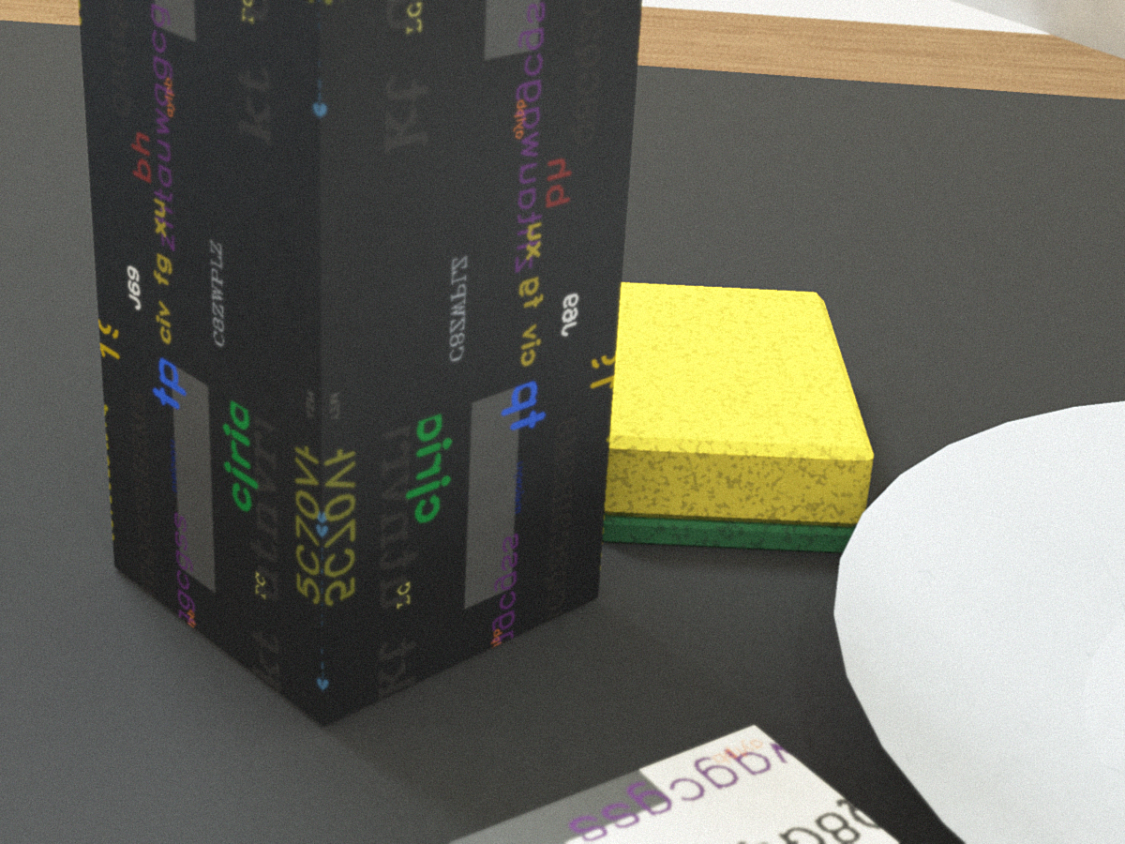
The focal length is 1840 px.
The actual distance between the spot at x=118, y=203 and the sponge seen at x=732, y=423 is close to 0.133 m.
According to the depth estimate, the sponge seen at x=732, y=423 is 0.381 m from the camera.
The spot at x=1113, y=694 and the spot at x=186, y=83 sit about 0.196 m from each other.
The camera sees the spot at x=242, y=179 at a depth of 0.291 m.
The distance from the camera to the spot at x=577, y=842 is 0.253 m.
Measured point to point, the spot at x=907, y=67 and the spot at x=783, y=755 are 4.179 m apart.
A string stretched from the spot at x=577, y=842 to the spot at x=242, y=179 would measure 0.116 m.
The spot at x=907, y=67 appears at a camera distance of 4.286 m.
